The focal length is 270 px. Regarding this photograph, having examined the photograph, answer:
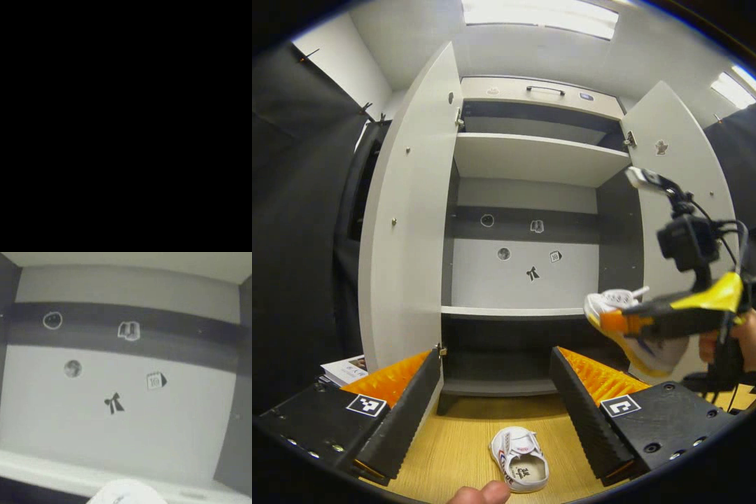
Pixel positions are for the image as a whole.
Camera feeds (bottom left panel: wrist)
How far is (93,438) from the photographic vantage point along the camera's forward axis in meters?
0.529

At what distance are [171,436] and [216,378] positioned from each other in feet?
0.533

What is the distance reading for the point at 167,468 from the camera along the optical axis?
20.12 inches

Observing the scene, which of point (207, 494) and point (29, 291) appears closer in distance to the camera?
point (207, 494)

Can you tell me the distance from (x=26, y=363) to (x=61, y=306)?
165mm

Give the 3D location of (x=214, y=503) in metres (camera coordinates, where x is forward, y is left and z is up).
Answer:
(0.249, -0.105, -0.145)

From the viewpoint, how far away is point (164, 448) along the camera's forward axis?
0.516 meters

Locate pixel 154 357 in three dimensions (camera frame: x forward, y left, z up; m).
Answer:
(0.535, -0.057, 0.049)

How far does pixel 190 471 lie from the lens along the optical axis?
50.6cm

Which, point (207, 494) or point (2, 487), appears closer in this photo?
point (207, 494)

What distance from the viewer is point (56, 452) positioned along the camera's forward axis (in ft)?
1.746

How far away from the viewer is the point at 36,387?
21.57 inches

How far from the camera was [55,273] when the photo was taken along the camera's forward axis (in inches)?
22.54

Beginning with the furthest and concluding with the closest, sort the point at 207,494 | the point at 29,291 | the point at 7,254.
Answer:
the point at 29,291
the point at 7,254
the point at 207,494

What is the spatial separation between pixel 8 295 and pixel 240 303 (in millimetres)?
498

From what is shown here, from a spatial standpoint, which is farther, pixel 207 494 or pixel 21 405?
pixel 21 405

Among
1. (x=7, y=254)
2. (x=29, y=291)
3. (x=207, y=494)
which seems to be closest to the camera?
(x=207, y=494)

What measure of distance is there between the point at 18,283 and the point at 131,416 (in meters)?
0.443

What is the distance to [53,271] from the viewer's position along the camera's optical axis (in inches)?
22.58

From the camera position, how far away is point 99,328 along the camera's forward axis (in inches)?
21.64

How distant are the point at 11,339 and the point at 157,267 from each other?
14.91 inches

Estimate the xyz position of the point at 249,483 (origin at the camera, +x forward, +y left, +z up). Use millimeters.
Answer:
(319, -184, -151)

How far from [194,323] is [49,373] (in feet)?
1.077
